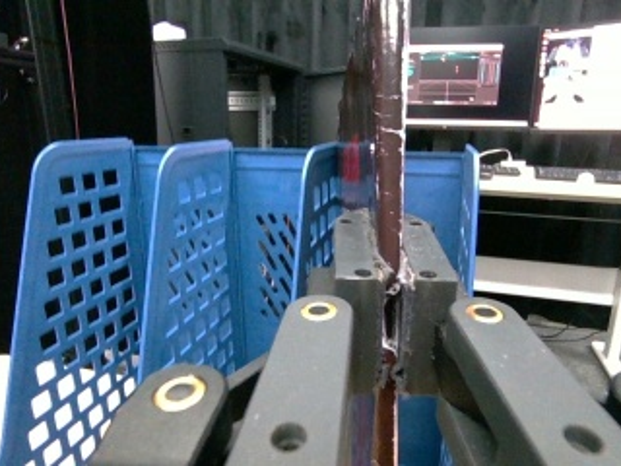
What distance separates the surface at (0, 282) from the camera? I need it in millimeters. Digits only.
1289
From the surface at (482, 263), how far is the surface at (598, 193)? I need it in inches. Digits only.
26.5
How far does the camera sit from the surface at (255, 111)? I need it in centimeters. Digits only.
192.5
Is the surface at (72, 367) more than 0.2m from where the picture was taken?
yes
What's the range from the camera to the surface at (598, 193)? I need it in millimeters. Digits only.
1108
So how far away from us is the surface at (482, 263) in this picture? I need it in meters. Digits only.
1.733
